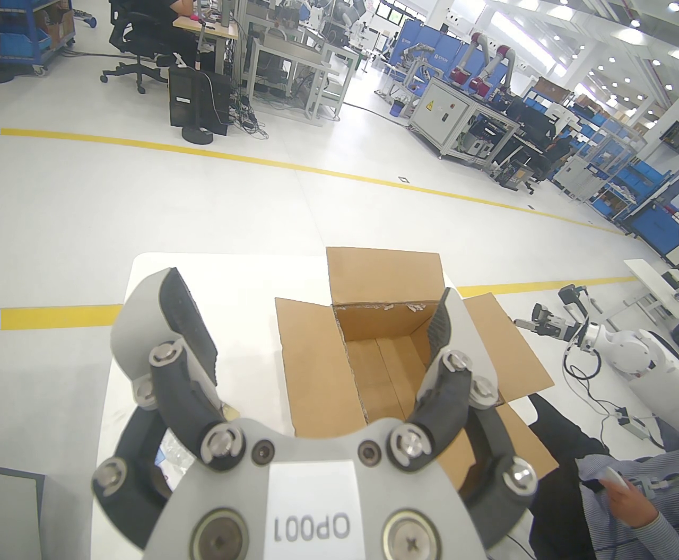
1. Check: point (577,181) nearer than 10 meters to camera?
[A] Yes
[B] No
A
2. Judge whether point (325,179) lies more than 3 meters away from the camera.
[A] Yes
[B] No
B
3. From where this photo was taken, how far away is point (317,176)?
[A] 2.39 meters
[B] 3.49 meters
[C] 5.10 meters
A
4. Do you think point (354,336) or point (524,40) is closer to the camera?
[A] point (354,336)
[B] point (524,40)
A
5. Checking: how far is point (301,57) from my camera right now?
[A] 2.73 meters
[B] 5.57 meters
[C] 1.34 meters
A
